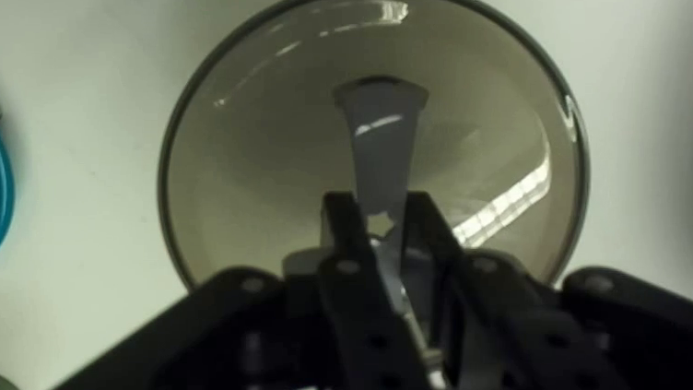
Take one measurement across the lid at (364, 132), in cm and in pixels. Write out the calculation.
True span ≈ 10.8 cm
Edges: (165, 135), (585, 129)
Span in the image = √((585 − 165)² + (135 − 129)²) = 420 px
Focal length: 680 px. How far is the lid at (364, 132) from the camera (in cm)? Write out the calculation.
Depth = focal length × true span ÷ span in the image = 680 × 10.8 ÷ 420 = 17.5 cm
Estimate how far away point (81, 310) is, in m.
0.262
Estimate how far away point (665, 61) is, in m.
0.214
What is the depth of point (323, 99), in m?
0.168
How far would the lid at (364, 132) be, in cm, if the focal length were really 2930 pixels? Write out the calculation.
Depth = focal length × true span ÷ span in the image = 2930 × 10.8 ÷ 420 = 75.3 cm
